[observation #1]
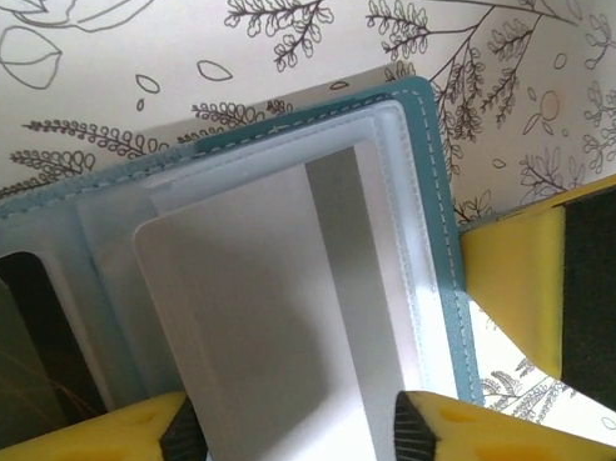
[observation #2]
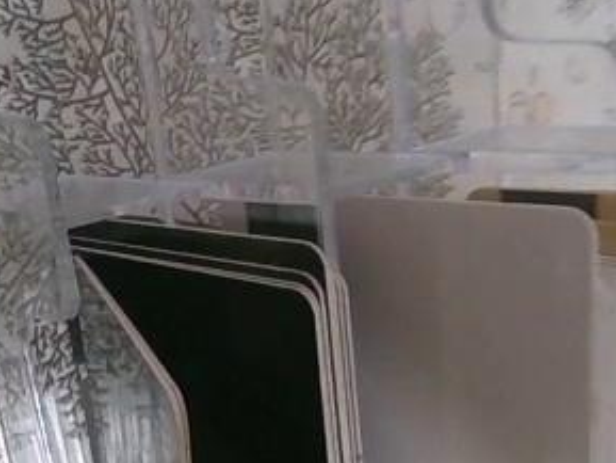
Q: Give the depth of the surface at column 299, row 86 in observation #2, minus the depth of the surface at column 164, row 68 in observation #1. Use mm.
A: 73 mm
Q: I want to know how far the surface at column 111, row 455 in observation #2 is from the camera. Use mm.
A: Around 135 mm
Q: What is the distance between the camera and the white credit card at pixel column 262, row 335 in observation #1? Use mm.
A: Around 98 mm
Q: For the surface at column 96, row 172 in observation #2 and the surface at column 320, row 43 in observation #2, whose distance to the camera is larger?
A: The surface at column 320, row 43 in observation #2
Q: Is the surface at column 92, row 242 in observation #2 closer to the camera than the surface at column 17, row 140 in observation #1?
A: No
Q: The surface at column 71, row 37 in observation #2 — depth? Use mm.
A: Around 131 mm
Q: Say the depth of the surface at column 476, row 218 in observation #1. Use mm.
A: Around 139 mm
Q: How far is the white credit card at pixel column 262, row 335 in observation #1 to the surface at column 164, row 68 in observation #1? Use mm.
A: Around 55 mm
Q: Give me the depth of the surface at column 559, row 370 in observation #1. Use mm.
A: Around 99 mm
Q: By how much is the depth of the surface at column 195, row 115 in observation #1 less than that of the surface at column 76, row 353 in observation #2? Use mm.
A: 43 mm
